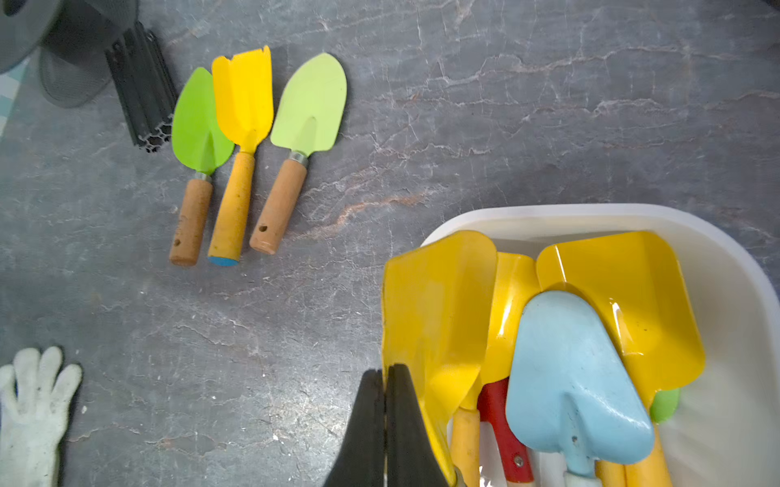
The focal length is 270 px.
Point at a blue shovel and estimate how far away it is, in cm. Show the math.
Location: (575, 410)
Opposite edges: (508, 421), (621, 363)
Size in pixels = √((621 − 508)² + (421 − 363)²) = 127 px
Physical size ≈ 7.4 cm
Depth = focal length × physical size ÷ size in pixels = 270 × 7.4 ÷ 127 = 15.7 cm
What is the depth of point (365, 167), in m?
0.250
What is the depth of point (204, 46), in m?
0.328
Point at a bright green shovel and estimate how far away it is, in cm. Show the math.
Location: (201, 144)
Opposite edges: (200, 244), (204, 69)
Size in pixels = √((204 − 200)² + (244 − 69)²) = 175 px
Physical size ≈ 18.1 cm
Depth = focal length × physical size ÷ size in pixels = 270 × 18.1 ÷ 175 = 27.9 cm
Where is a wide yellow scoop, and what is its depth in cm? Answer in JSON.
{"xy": [621, 271], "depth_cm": 15.7}
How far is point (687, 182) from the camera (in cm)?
18.6
